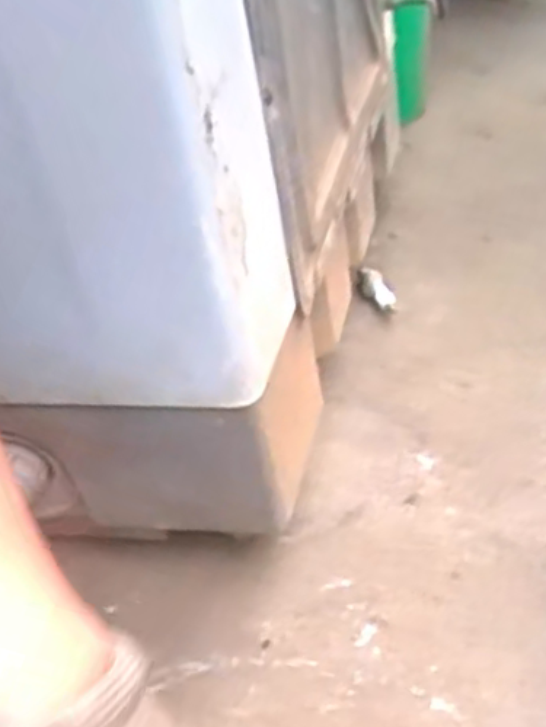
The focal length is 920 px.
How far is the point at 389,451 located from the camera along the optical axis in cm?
61.4

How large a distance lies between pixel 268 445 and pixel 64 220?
15.2cm

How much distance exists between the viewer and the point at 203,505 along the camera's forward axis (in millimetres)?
518

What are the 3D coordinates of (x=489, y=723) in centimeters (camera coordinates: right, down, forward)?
(10.7, 17.9, 43.8)

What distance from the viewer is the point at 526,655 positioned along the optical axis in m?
0.464

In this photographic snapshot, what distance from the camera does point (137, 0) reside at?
35.4cm

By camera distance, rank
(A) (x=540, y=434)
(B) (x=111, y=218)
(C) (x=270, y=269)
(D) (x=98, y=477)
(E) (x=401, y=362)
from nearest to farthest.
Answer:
(B) (x=111, y=218) → (C) (x=270, y=269) → (D) (x=98, y=477) → (A) (x=540, y=434) → (E) (x=401, y=362)

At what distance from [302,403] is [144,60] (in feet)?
0.791

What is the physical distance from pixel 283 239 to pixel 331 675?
23.5cm

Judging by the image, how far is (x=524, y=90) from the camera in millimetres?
1079

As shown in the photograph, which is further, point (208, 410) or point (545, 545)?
point (545, 545)

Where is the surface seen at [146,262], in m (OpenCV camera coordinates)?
(-0.056, -0.045, 0.421)

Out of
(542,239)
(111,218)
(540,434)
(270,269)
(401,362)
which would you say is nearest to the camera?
(111,218)

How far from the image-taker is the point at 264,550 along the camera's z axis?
56.6 centimetres

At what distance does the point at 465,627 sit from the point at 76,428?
0.236 metres

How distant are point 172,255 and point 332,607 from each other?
229 millimetres

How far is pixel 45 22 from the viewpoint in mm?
374

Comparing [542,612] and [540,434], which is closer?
[542,612]

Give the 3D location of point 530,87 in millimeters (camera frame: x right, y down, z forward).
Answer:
(307, -327, 1082)

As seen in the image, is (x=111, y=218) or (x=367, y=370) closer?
(x=111, y=218)

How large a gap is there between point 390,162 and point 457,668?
23.69 inches

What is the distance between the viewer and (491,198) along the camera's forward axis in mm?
876

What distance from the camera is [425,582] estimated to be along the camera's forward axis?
0.522 metres
